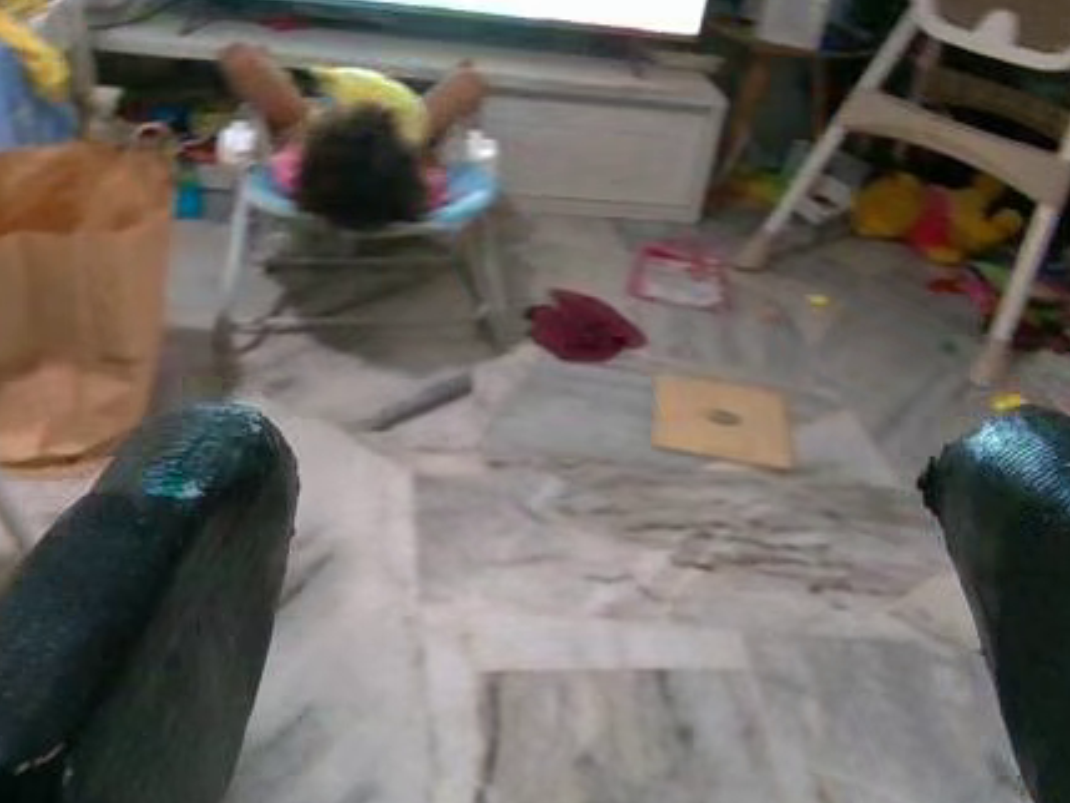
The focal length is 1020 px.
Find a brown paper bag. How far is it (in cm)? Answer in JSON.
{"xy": [41, 293], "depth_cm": 115.5}
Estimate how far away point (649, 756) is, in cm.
102.4
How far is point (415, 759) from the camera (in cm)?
98.8
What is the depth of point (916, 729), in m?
1.10
